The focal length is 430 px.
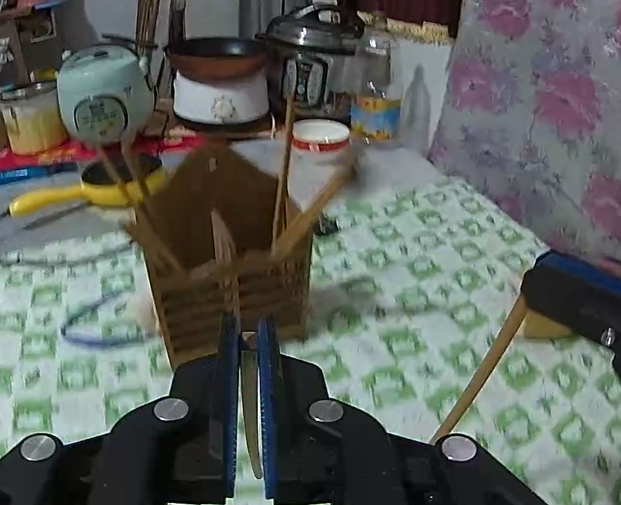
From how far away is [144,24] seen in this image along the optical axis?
197.2 cm

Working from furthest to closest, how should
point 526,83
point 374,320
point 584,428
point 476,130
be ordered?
1. point 476,130
2. point 526,83
3. point 374,320
4. point 584,428

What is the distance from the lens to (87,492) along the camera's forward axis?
62 mm

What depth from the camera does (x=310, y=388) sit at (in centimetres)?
9.5

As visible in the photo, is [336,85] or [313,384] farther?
[336,85]

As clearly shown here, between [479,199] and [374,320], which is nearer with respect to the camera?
[374,320]

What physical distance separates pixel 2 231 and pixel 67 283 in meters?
0.222

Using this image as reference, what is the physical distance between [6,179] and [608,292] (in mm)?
1005

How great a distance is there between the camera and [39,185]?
726mm

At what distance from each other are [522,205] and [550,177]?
0.092m

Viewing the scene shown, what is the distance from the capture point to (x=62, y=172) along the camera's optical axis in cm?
79.7

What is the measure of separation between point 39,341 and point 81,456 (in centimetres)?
40.2

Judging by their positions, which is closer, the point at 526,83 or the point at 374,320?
the point at 374,320

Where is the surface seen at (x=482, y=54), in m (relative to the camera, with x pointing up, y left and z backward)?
(0.350, -0.328, -0.680)

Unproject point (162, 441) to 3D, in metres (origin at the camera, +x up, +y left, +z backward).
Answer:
(-0.037, 0.027, -0.073)

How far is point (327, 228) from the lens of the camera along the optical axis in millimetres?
596

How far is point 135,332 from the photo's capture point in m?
0.420

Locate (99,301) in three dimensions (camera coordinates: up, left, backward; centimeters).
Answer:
(-6.1, 24.2, -45.1)

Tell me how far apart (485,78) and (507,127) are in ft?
0.321

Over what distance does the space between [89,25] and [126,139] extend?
1.639 meters

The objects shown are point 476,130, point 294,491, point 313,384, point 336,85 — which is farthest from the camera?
point 336,85

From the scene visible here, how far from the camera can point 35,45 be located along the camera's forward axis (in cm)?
157.7

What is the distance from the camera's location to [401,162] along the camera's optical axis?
32.59 inches
